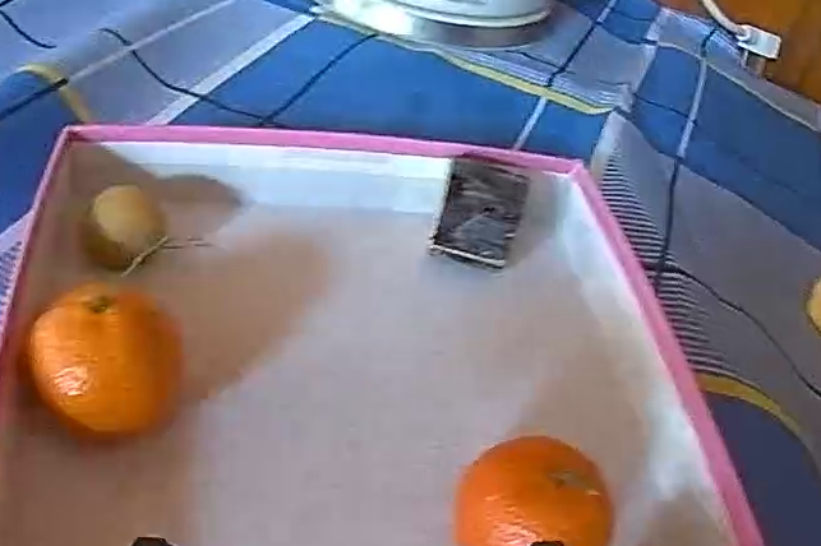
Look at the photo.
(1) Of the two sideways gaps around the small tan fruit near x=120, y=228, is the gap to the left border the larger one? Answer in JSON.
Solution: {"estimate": "no"}
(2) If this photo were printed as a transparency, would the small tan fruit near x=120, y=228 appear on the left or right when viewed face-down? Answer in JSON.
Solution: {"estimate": "right"}
